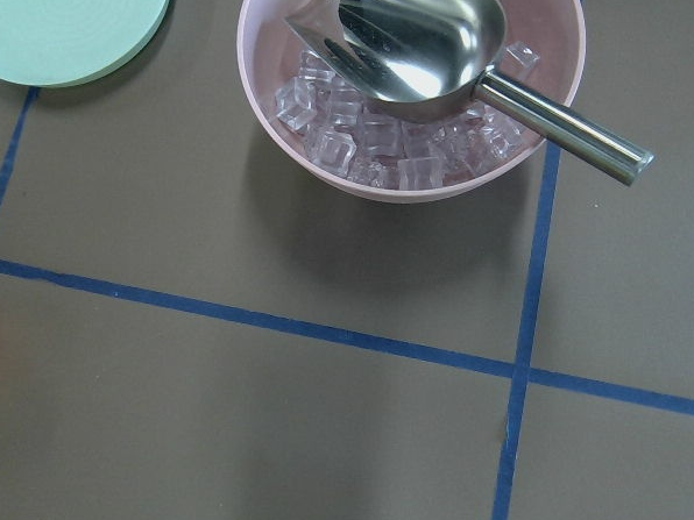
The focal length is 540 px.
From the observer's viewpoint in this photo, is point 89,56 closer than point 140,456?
No

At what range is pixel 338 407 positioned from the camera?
14.29 inches

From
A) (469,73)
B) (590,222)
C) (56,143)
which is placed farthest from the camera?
(56,143)

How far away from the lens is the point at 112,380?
37.4 centimetres

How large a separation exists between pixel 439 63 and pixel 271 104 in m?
0.11

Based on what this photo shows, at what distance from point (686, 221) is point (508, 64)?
0.17 metres

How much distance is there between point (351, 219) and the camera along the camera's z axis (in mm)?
387

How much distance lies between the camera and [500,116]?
1.105 feet

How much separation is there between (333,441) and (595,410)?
173 millimetres

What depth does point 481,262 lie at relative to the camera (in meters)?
0.38

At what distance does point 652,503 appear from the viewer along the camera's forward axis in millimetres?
342

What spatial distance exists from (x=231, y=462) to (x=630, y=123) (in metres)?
0.37

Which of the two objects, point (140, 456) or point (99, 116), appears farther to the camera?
point (99, 116)

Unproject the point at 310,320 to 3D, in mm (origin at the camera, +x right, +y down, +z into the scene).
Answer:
(-26, 42, 375)

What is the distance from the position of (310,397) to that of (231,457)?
0.215ft

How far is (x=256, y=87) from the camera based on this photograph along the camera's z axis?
32.5 centimetres

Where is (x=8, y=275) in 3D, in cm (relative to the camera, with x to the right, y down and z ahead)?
(-24.7, 1.1, 39.3)

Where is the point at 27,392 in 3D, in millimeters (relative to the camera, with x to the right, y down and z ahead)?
(-223, 93, 376)

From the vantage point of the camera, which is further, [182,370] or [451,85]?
[182,370]

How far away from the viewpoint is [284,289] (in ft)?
1.25

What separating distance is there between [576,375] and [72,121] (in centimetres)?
41.1

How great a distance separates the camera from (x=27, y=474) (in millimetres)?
366

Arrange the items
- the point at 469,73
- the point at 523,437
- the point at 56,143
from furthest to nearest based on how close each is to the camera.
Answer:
the point at 56,143, the point at 523,437, the point at 469,73
